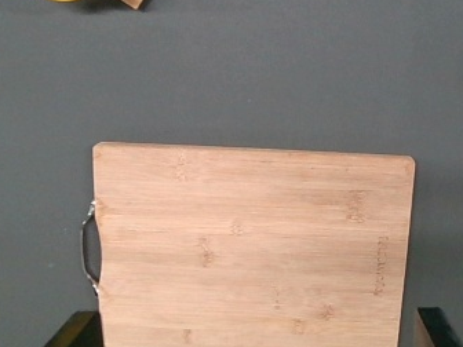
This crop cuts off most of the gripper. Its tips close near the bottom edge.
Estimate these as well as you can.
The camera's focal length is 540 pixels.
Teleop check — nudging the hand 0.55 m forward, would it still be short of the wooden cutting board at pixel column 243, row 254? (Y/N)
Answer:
N
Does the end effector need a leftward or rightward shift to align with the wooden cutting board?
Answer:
left
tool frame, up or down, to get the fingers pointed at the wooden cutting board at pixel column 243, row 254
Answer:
down
